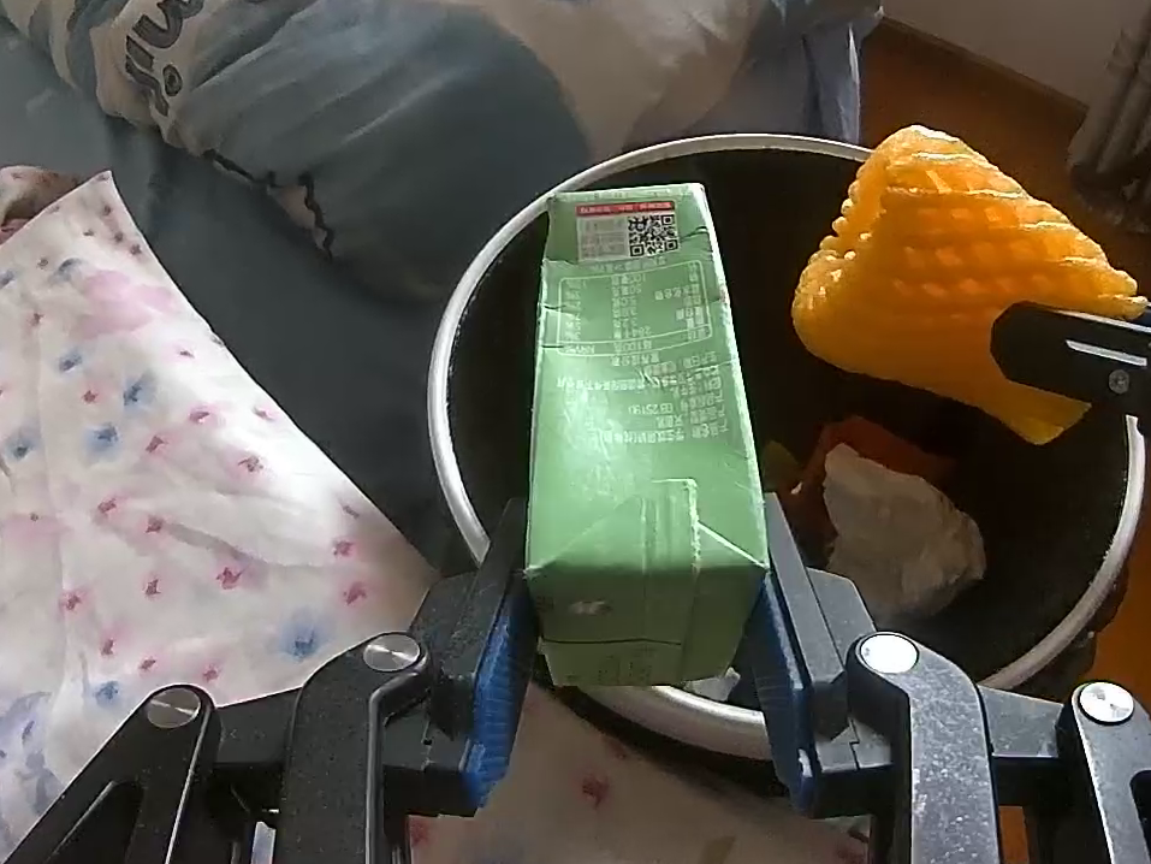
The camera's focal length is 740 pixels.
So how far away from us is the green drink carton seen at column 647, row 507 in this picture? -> Looks like 9.6cm.
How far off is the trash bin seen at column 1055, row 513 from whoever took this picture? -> It's roughly 19.5cm from the lens.
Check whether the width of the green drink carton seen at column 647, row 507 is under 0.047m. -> yes
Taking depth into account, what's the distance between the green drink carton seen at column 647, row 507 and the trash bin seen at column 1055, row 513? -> They're about 16.3cm apart.
